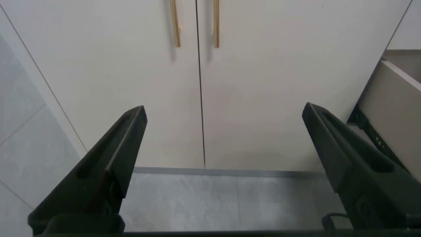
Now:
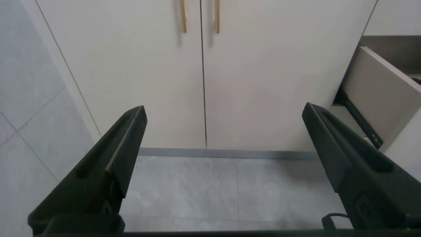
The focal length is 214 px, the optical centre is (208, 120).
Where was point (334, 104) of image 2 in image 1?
[349, 123]
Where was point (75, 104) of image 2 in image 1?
[57, 122]
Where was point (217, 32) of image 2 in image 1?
[216, 46]
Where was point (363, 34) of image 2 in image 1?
[387, 48]
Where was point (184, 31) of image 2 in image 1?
[178, 45]
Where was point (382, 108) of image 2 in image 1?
[411, 136]
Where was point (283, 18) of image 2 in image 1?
[294, 29]
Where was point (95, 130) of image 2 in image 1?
[81, 149]
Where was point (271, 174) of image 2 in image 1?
[276, 194]
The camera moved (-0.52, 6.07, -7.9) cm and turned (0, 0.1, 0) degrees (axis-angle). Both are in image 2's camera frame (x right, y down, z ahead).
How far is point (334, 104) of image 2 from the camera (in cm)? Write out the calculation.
Same point in image 1: (349, 123)
Lens distortion: small
With the camera's turn undone = (349, 123) rotated by (0, -0.1, 0) degrees = (348, 123)
Disparity in y = 123 - 104 = 19 px
Pixels from centre = 123 - 120 = 3 px
Depth = (focal length * move down - pixels from centre * move ahead) / disparity = (214 * 6.07 - 3 * (-7.9)) / 19 = (1298.98 - (-23.7)) / 19 = 1322.68 / 19 = 69.6 cm
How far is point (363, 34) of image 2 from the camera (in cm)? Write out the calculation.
Same point in image 1: (387, 48)
Lens distortion: too large to triangulate
Estimated depth ≈ 53.6 cm
